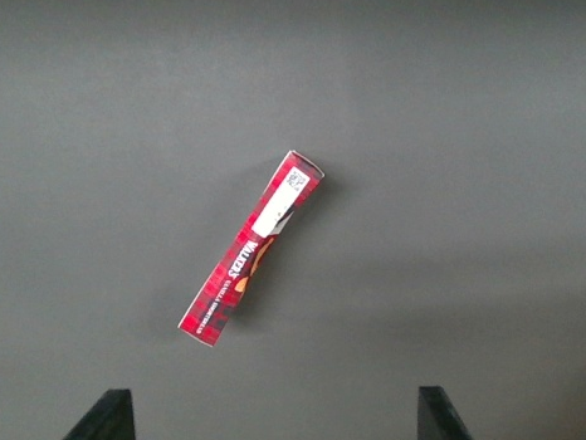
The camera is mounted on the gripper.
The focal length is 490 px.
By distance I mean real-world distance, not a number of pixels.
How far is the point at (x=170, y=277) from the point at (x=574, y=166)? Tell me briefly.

48.2cm or so.

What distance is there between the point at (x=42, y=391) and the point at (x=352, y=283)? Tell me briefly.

Looks like 40.3cm.

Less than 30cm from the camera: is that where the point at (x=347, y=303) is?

No

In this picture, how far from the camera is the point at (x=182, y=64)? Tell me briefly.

Somewhere near 54.1cm.

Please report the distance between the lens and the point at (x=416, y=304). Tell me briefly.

About 57.2cm from the camera.

